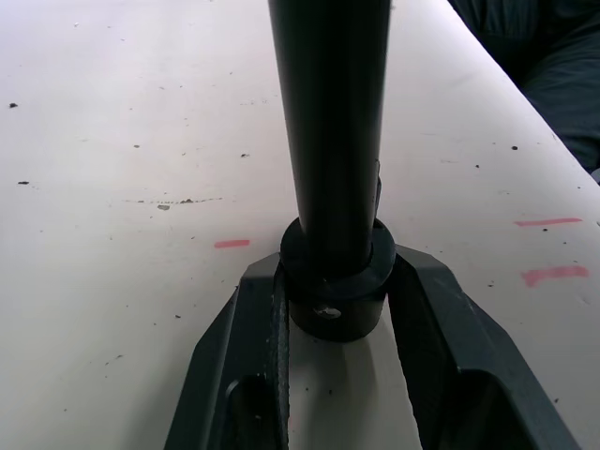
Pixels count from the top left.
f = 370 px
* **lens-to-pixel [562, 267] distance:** 12 centimetres.
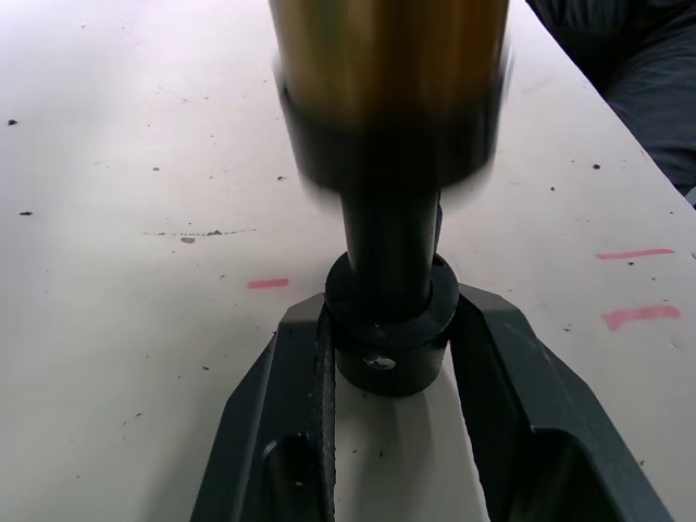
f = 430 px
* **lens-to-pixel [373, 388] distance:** 10 centimetres.
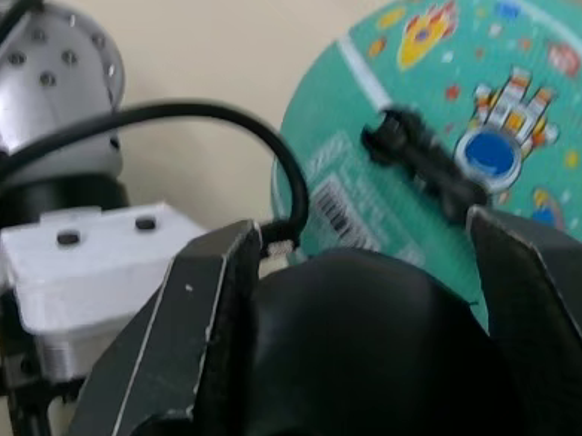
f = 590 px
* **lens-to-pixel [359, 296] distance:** 8 centimetres.
